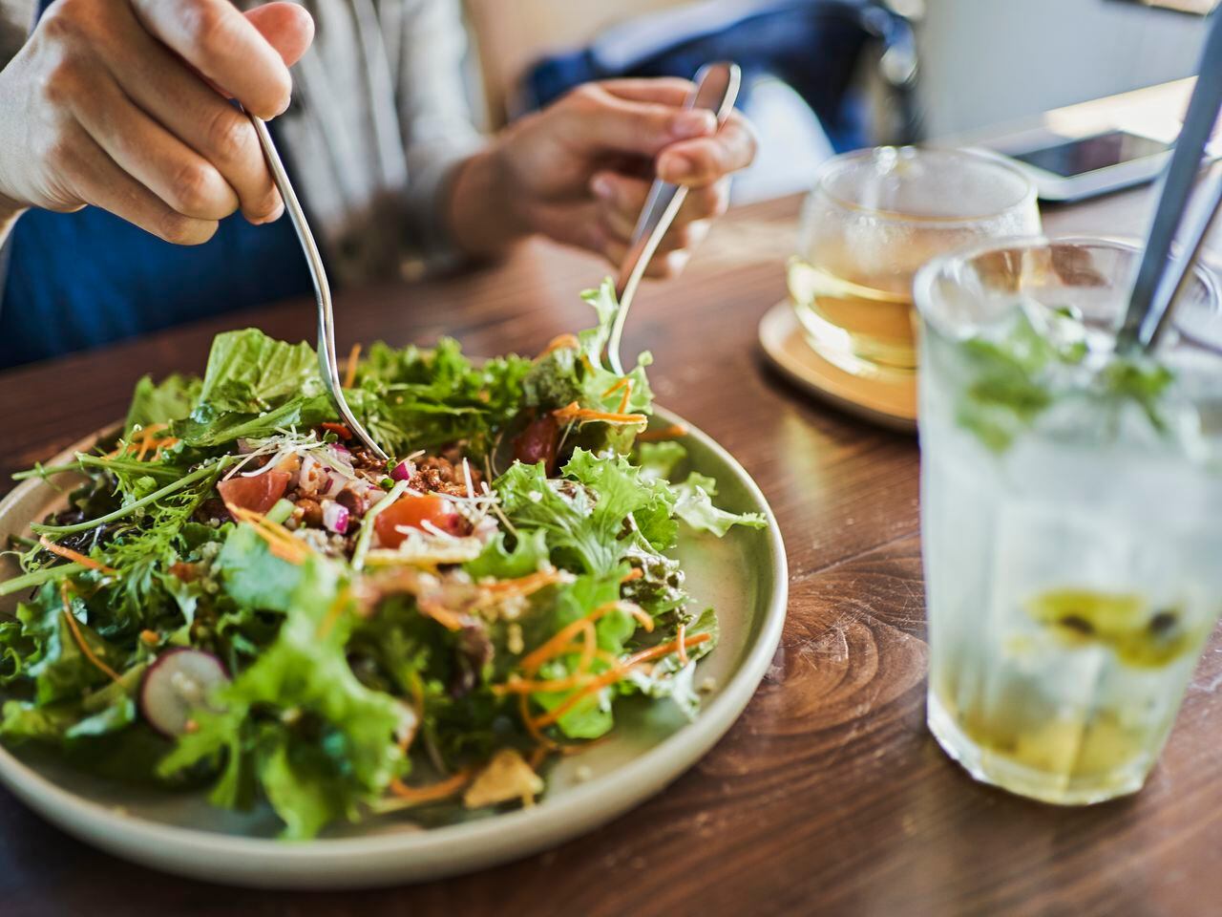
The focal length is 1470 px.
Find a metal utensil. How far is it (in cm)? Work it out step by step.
Position in the image: (318, 288)
Opposite edges: (262, 120), (379, 458)
Apparent size = √((379 − 262)² + (458 − 120)²) = 358 px
Actual size ≈ 13.2 cm
Distance = focal length × actual size / apparent size = 1470 × 13.2 / 358 = 54.2 cm
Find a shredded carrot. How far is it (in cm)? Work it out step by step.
Position in the image: (616, 676)
Opposite edges: (535, 721), (709, 633)
Apparent size = √((709 − 535)² + (721 − 633)²) = 195 px
Actual size ≈ 5.8 cm
Distance = focal length × actual size / apparent size = 1470 × 5.8 / 195 = 43.7 cm
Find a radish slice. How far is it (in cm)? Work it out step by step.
Position in the image: (179, 689)
Opposite edges: (148, 723), (212, 654)
Apparent size = √((212 − 148)² + (723 − 654)²) = 94 px
Actual size ≈ 2.8 cm
Distance = focal length × actual size / apparent size = 1470 × 2.8 / 94 = 43.8 cm
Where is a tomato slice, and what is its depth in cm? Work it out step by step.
Position in the image: (415, 518)
Opposite edges: (374, 524), (456, 512)
Apparent size = √((456 − 374)² + (524 − 512)²) = 83 px
Actual size ≈ 2.8 cm
Distance = focal length × actual size / apparent size = 1470 × 2.8 / 83 = 49.6 cm
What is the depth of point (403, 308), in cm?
76.3
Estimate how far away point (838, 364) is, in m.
0.67
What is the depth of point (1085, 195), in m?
0.83
